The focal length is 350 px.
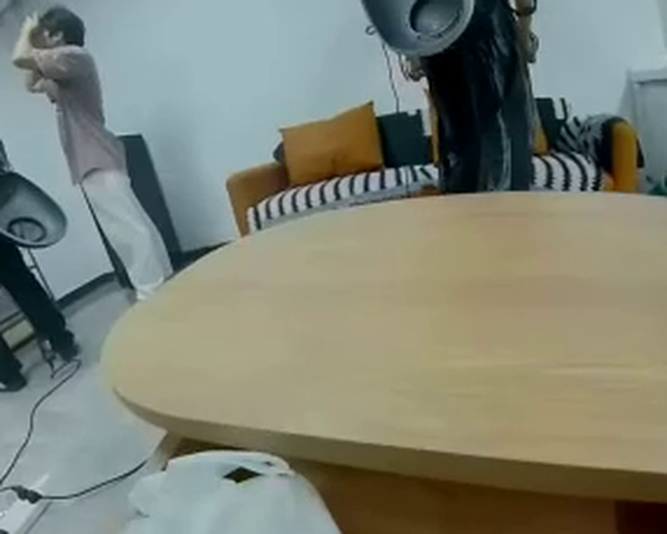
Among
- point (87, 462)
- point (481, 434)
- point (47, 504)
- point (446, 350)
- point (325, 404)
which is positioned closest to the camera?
point (481, 434)

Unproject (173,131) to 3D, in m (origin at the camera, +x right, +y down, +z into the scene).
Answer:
(-1.020, -0.997, 2.374)

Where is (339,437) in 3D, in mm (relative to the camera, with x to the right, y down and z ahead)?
(5, 64, 129)

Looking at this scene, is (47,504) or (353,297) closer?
(353,297)

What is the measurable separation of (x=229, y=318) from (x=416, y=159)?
6.060 feet

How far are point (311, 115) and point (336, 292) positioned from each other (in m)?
2.110

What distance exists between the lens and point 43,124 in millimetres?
2437

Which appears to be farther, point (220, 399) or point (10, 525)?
point (10, 525)

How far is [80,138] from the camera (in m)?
1.423

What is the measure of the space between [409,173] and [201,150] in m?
1.468

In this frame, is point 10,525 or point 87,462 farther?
point 87,462

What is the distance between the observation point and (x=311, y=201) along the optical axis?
64.23 inches

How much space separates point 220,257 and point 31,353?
1.965 meters

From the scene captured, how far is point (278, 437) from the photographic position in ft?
0.445

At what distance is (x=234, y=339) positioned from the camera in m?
0.223

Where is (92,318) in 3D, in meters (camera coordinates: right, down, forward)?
(-1.490, 0.240, 1.885)

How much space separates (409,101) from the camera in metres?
2.006

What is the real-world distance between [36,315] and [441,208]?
1.730 meters

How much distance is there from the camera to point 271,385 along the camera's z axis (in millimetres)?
167

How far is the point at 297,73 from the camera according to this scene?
82.79 inches

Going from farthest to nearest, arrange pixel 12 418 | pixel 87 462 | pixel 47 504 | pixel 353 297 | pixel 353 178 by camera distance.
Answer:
pixel 353 178, pixel 12 418, pixel 87 462, pixel 47 504, pixel 353 297

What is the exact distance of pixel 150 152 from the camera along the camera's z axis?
245.9 centimetres

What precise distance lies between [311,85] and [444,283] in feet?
7.009
